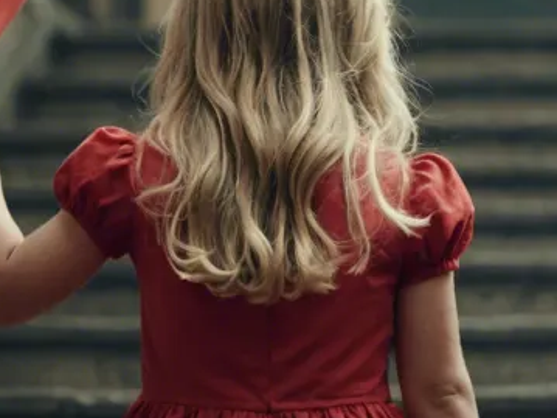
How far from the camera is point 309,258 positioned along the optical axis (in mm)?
1710

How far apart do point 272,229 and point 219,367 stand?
6.1 inches

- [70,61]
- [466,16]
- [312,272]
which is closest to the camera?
[312,272]

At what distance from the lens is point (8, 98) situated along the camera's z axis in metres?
5.22

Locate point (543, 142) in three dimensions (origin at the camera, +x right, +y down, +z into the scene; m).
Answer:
(0.78, -0.20, 5.01)

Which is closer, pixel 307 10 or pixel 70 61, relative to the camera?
pixel 307 10

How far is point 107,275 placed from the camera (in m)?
4.27

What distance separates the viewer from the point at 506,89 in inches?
207

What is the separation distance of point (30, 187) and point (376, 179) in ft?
10.0

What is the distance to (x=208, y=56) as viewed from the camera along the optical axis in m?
1.81

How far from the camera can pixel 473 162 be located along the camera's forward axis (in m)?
4.81

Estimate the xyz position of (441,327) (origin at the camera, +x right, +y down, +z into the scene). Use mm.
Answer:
(173, 125, 1816)

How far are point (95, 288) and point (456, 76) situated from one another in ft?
5.09

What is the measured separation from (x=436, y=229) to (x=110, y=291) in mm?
2574

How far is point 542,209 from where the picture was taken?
4588 millimetres

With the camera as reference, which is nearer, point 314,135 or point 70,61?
point 314,135

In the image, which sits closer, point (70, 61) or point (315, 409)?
point (315, 409)

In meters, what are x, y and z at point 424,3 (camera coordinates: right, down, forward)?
(0.65, -0.92, 7.59)

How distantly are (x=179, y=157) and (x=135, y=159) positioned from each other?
5cm

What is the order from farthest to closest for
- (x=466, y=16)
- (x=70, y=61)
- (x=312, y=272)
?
(x=466, y=16) → (x=70, y=61) → (x=312, y=272)

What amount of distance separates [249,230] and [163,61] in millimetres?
252

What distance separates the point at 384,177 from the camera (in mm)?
1779

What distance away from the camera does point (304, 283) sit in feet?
5.63
